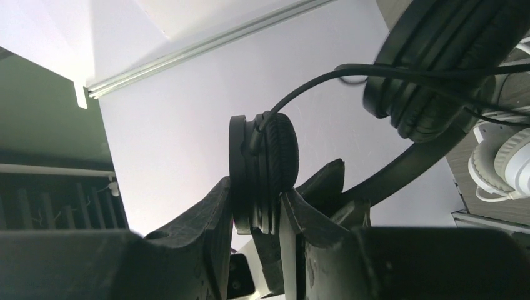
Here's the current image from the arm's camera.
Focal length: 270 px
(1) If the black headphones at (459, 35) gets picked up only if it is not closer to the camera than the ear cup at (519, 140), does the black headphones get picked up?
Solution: no
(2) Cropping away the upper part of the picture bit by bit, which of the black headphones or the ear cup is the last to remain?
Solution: the ear cup
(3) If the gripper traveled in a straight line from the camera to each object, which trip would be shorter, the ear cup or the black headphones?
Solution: the black headphones
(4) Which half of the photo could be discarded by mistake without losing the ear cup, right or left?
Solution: left
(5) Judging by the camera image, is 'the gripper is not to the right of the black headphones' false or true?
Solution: true
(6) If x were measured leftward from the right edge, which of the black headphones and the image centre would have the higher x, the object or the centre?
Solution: the centre
